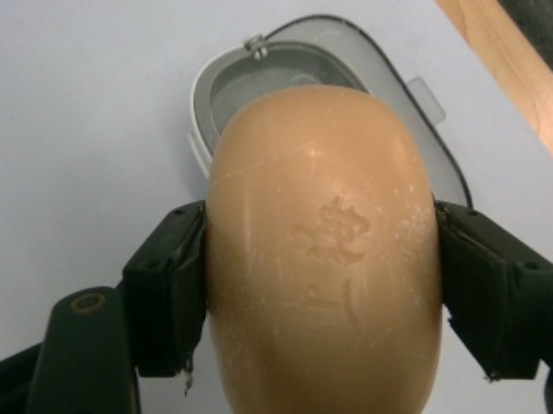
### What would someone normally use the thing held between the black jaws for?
Washing hands or body

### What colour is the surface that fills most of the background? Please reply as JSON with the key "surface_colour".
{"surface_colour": "white"}

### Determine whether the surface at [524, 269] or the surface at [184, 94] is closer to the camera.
surface at [524, 269]

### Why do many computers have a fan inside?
A fan moves air over the hot parts to keep them from overheating.

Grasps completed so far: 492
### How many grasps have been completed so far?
492 grasps

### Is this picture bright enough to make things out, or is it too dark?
Bright enough

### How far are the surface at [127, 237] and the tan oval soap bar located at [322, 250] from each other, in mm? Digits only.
141

